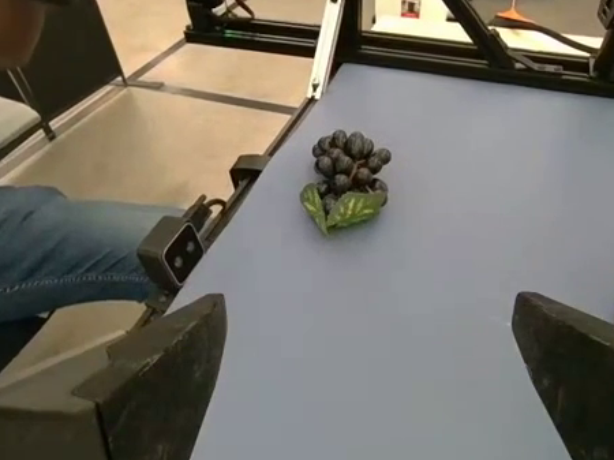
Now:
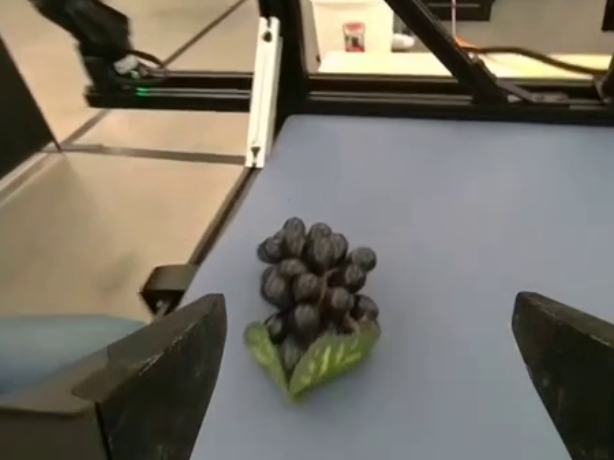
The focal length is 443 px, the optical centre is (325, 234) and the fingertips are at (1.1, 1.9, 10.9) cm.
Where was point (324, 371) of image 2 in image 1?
[349, 215]
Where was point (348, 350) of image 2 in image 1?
[365, 204]
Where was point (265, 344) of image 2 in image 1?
[314, 198]
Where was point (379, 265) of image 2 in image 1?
[393, 163]
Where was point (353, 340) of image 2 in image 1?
[368, 198]
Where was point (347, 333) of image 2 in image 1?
[365, 193]
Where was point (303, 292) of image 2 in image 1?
[342, 167]
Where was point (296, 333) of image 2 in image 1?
[334, 191]
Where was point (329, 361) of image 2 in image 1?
[353, 208]
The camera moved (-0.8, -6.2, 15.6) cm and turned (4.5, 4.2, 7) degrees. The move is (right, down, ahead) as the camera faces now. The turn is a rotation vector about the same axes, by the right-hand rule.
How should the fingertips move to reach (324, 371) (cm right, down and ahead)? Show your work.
Same point in image 1: (349, 215)
Lens distortion: small
Without the rotation = (349, 215) rotated by (-4.5, -4.2, -7) degrees = (316, 249)
Shift in y = 249 - 371 = -122 px
Pixels from centre = 249 - 234 = 15 px
Depth = (focal length * move down - pixels from centre * move ahead) / shift = (443 * (-6.2) - 15 * 15.6) / (-122) = (-2746.6 - 234) / (-122) = -2980.6 / (-122) = 24.4 cm
Right of the camera = (x - centre x) * depth / focal length = (324 - 325) * 24.4 / 443 = -0.1 cm
Down from the camera = (y - centre y) * depth / focal length = (371 - 234) * 24.4 / 443 = 7.5 cm
From the fingertips = (right, down, depth) - fingertips = (-0.1, 7.5, 24.4) - (1.1, 1.9, 10.9) = (-1.2, 5.6, 13.5) cm
Would the fingertips close on that exact spot? no
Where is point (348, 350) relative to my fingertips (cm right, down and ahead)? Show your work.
Same point in image 1: (365, 204)
Lens distortion: small
Without the rotation = (365, 204) rotated by (-4.5, -4.2, -7) degrees = (331, 236)
Shift in y = 236 - 350 = -114 px
Pixels from centre = 236 - 234 = 2 px
Depth = (focal length * move down - pixels from centre * move ahead) / shift = (443 * (-6.2) - 2 * 15.6) / (-114) = (-2746.6 - 31.2) / (-114) = -2777.8 / (-114) = 24.4 cm
Right of the camera = (x - centre x) * depth / focal length = (348 - 325) * 24.4 / 443 = 1.3 cm
Down from the camera = (y - centre y) * depth / focal length = (350 - 234) * 24.4 / 443 = 6.4 cm
From the fingertips = (right, down, depth) - fingertips = (1.3, 6.4, 24.4) - (1.1, 1.9, 10.9) = (0.2, 4.5, 13.5) cm
Would the fingertips close on that exact spot? no
